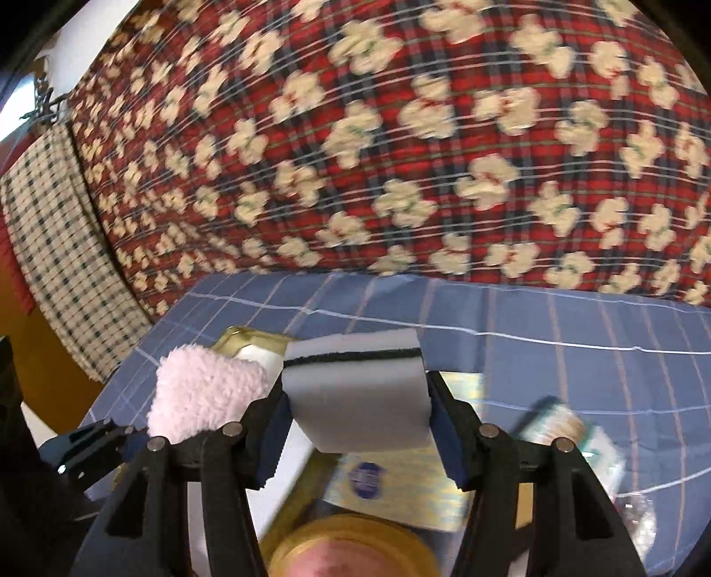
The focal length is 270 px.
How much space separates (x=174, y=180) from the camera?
0.397m

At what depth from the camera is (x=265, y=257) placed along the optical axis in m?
0.482

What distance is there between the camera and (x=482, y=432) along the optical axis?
0.073 m

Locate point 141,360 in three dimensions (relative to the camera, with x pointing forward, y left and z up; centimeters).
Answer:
(39.4, 41.6, -10.5)

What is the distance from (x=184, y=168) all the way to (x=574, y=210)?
2.004 ft

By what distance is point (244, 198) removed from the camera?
38.6 cm

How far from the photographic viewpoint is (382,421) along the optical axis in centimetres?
9.7

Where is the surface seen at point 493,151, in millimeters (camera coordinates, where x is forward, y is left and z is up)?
(240, -149, 171)

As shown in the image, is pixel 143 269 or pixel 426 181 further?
pixel 143 269

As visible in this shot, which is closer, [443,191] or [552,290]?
[443,191]

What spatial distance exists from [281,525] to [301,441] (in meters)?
0.073

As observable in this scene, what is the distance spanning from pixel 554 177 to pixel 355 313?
1.043 feet

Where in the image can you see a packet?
[573,435]

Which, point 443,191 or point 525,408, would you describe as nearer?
point 525,408

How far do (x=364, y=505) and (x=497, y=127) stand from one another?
0.362 m

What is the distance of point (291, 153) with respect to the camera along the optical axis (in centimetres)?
30.7

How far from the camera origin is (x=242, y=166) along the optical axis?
0.339m

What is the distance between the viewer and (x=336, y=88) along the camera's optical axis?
0.234m
